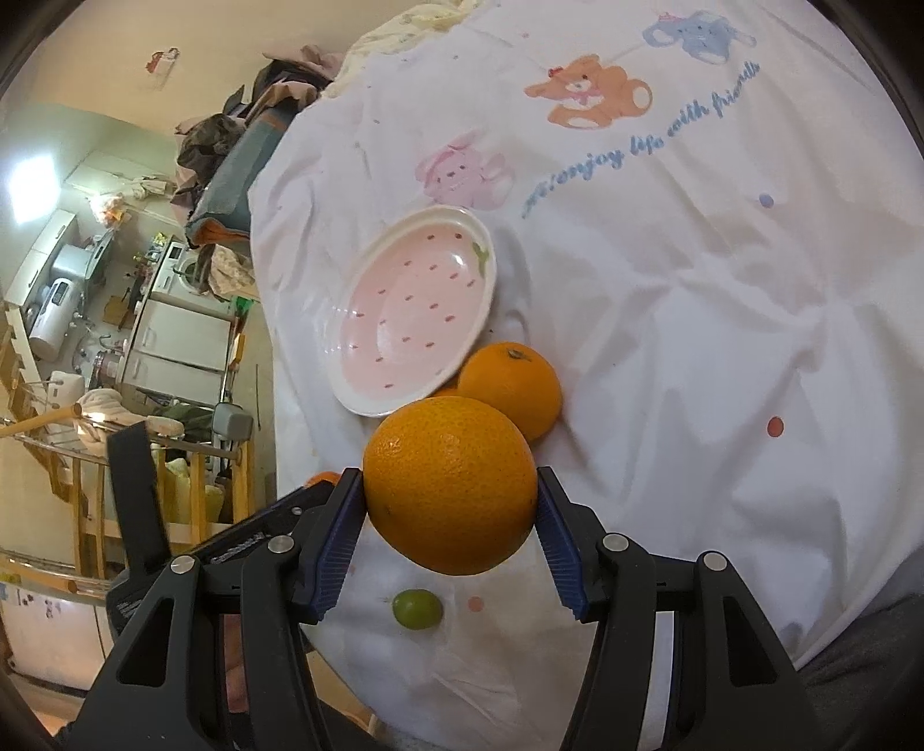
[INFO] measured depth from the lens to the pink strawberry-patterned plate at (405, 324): 32 centimetres.
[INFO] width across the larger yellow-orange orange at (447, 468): 5 centimetres.
